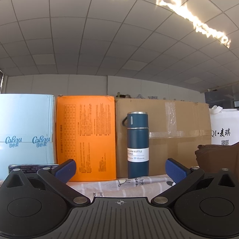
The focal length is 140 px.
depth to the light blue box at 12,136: 306 mm
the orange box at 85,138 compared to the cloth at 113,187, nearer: The cloth
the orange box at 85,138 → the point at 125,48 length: 2683 mm
